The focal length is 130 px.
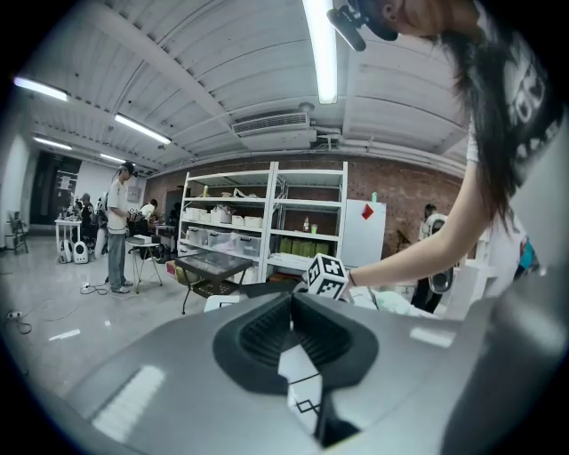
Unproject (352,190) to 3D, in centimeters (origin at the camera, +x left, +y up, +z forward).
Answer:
(-114.6, 63.0, 216.7)

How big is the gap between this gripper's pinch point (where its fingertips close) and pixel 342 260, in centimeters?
170.5

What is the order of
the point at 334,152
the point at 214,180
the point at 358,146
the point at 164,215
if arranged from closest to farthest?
the point at 358,146 < the point at 334,152 < the point at 214,180 < the point at 164,215

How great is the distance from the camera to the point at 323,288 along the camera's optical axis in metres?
0.25

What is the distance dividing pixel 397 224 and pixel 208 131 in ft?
13.48

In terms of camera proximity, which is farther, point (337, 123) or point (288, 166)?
point (288, 166)

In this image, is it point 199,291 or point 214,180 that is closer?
point 199,291

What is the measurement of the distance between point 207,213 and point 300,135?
6.910 feet

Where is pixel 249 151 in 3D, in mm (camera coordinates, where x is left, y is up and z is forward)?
(805, 1623, 2622)

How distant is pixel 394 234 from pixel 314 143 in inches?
85.29

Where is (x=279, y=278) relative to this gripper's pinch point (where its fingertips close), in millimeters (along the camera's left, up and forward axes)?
(122, -776, 1944)

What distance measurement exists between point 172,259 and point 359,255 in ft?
11.96

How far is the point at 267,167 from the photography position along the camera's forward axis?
8.530 feet

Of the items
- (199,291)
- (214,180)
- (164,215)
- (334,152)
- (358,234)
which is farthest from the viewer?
(164,215)

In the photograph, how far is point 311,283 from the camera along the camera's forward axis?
27.7 centimetres

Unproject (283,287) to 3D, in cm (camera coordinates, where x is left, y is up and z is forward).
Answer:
(1.4, -22.9, 47.8)

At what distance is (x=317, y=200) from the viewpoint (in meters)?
2.30

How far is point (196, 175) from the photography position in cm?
315.8

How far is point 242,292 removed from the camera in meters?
0.42

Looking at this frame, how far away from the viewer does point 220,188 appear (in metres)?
2.89

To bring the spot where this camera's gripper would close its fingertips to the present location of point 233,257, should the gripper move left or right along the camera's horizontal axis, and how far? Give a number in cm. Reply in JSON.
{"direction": "left", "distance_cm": 68.9}

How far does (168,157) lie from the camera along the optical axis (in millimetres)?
3212

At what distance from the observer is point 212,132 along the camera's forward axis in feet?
7.65

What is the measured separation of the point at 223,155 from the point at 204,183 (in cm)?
80.6

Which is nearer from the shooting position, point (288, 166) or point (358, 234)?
point (358, 234)

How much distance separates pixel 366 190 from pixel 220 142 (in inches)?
131.28

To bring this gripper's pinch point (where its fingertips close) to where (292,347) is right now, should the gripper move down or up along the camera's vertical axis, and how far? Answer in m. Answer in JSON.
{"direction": "down", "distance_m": 0.251}
